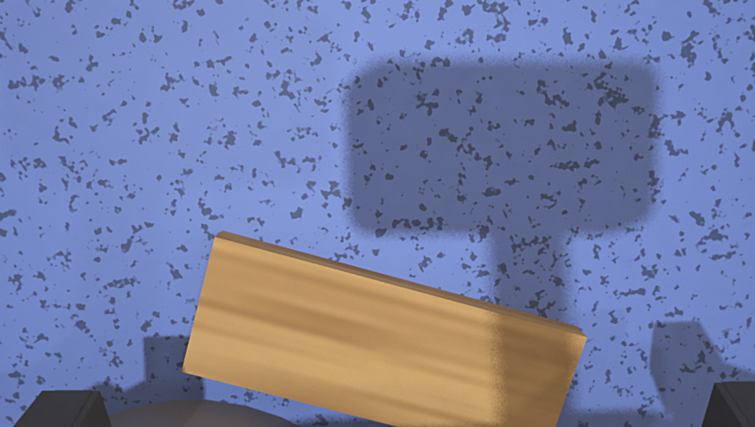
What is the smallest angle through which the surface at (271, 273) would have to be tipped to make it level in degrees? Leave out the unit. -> 0
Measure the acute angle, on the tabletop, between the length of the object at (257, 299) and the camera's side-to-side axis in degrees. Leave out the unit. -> 16
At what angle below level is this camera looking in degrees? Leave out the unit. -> 80
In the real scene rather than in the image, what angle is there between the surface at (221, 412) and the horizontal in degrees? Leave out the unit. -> 90
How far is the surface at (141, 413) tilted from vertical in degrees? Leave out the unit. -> 0
